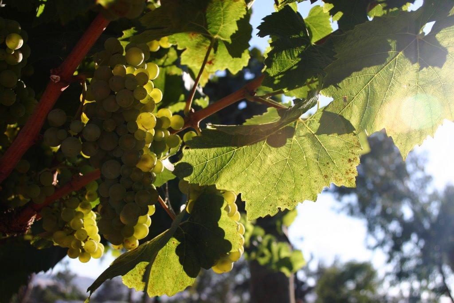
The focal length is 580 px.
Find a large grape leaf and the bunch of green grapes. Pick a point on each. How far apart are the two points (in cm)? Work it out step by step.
Large grape leaf: pixel (275, 159), depth: about 48.6 cm
Bunch of green grapes: pixel (127, 139), depth: about 42.8 cm
Gap across the image: about 11.5 cm
Depth gap = 48.6 - 42.8 = 5.8 cm
Distance = sqrt(gap across the image^2 + depth gap^2) = sqrt(11.5^2 + 5.8^2) = 12.9 cm
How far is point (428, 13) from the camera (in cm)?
43.4
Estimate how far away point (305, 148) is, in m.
0.488
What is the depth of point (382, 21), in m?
0.434
